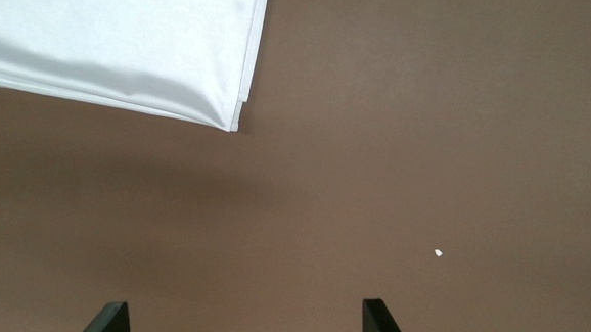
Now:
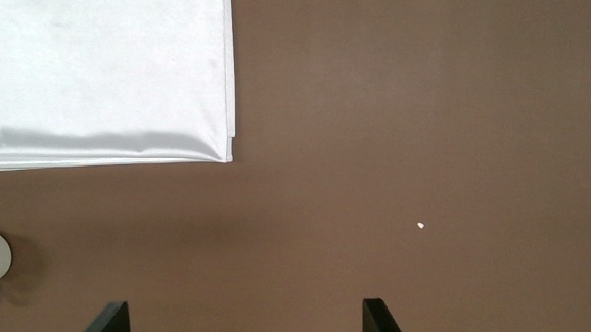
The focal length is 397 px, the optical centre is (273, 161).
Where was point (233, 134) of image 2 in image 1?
[245, 98]
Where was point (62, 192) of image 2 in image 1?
[26, 122]
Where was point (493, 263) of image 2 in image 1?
[507, 311]
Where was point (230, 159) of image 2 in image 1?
[235, 128]
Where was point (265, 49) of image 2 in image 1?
[307, 2]
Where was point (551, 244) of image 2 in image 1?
[579, 306]
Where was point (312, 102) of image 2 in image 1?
[348, 81]
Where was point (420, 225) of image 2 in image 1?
[438, 252]
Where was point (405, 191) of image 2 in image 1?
[431, 210]
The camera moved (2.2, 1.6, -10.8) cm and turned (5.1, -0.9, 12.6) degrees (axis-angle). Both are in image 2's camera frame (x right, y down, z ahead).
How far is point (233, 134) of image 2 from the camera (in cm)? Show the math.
Match in image 1: (245, 98)
Lens distortion: small
With the camera's turn undone = (245, 98) rotated by (-5.1, 0.9, -12.6) degrees = (242, 140)
Disparity in x = 242 − 233 = 9 px, too small to triangulate
Depth by eye ≈ 59.8 cm
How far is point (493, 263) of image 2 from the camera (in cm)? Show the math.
Match in image 1: (507, 311)
Lens distortion: small
With the camera's turn undone = (507, 311) rotated by (-5.1, 0.9, -12.6) degrees = (556, 296)
Disparity in x = 556 − 493 = 63 px
Pixels from centre = 556 − 273 = 283 px
Depth = (focal length × move right − pixels from centre × move ahead) ÷ disparity = (397 × 2.2 − 283 × (-10.8)) ÷ 63 = (873.4 − (-3056.4)) ÷ 63 = 3929.8 ÷ 63 = 62.4 cm
